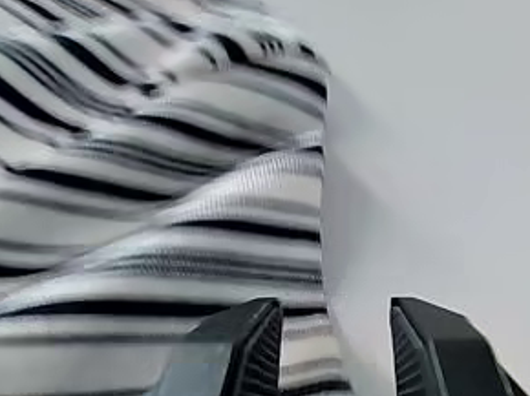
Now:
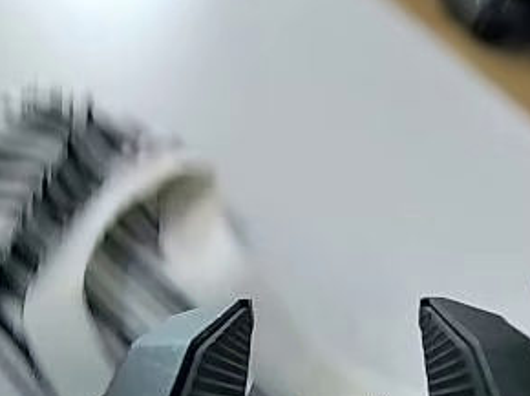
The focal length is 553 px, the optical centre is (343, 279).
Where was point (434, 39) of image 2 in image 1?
out of view
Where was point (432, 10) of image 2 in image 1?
out of view
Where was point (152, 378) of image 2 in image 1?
on the gripper
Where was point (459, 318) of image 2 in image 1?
on the gripper
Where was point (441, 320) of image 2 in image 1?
on the gripper
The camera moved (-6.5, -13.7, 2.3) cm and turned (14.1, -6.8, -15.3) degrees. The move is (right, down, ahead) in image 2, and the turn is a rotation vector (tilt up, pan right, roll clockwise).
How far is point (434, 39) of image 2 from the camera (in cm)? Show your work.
Same point in image 1: out of view, so can't triangulate
Depth by eye ≈ 43.5 cm
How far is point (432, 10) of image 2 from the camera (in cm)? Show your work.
Same point in image 1: out of view, so can't triangulate
Depth by eye ≈ 48.3 cm
